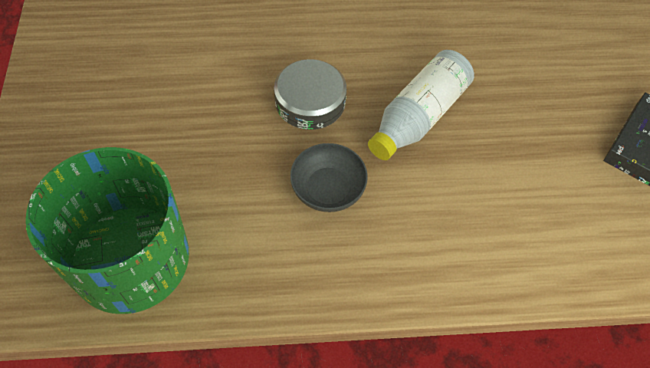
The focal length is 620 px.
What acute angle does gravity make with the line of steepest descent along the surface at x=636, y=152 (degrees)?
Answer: 90°
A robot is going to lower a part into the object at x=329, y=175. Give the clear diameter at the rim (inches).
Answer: 3 in
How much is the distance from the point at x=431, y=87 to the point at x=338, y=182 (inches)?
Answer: 6 in
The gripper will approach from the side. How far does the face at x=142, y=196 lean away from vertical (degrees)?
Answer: 2°
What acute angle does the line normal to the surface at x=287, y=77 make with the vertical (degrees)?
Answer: 0°
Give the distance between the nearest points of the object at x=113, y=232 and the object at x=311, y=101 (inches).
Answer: 7 in
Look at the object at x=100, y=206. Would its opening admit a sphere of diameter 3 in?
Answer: yep
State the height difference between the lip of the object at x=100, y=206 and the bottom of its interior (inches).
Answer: 4 in
